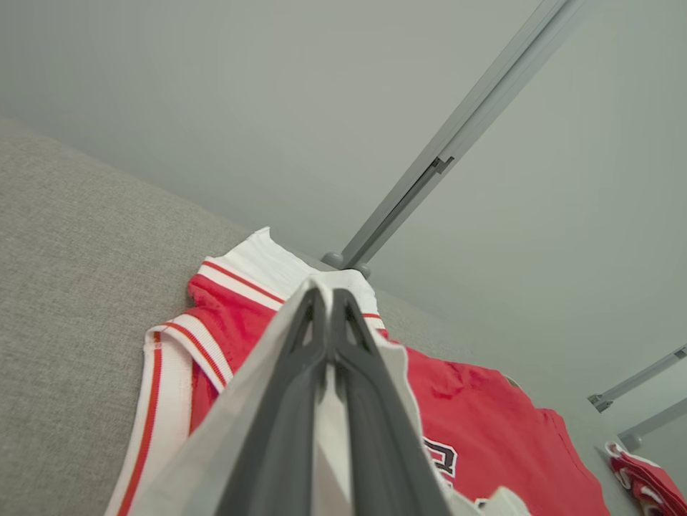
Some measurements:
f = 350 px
Estimate the real-world distance between point (670, 180) and point (399, 127).
53.6 centimetres

Could you estimate how far point (325, 223) is from the camera?
61.6 centimetres

Is the separation between point (90, 34) and the camera under 84 centimetres?
yes

Say how far point (90, 34) is from point (325, 223).
40.8 centimetres

